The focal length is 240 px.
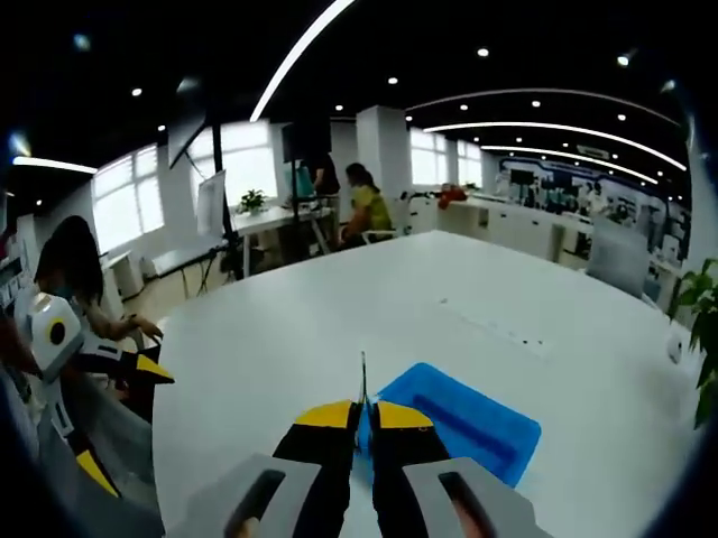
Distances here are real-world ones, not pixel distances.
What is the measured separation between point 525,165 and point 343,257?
5.81m

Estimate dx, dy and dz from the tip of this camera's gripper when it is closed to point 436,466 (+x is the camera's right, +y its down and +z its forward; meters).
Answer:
(0.017, -0.011, -0.076)

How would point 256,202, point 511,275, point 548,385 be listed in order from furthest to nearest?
point 256,202, point 511,275, point 548,385

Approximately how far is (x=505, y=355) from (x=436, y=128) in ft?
19.05

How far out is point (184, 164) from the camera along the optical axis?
9.284 ft

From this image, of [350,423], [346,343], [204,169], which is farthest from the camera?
[204,169]

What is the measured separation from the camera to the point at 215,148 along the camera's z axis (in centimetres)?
65.9

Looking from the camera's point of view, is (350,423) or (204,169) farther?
(204,169)

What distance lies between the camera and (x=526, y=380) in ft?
0.86

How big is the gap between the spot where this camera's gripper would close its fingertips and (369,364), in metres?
0.22

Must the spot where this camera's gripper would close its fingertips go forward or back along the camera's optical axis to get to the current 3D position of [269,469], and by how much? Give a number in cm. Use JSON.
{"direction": "back", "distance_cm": 8.0}

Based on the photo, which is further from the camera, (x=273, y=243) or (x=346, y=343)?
(x=273, y=243)

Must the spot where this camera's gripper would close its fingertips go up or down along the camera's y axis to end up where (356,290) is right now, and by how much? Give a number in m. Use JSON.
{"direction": "up", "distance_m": 0.049}

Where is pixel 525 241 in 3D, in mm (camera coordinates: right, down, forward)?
(1719, -462, 2023)

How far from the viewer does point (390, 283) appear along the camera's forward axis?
1.940ft

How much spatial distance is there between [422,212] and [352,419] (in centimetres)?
340.4

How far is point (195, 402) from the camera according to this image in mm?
253

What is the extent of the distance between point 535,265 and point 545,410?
2.046 ft

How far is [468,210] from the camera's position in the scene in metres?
3.05

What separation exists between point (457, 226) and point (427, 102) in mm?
2353

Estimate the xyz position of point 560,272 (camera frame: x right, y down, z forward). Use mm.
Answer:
(665, -42, 585)

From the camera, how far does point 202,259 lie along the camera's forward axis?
2.015 ft

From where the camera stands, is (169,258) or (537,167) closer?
(169,258)

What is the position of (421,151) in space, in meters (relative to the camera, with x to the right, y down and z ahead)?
(1.421, -3.199, 4.885)

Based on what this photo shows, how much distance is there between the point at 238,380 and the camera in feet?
1.00

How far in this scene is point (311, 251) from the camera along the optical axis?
2.50 m

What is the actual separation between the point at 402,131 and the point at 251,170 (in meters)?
2.76
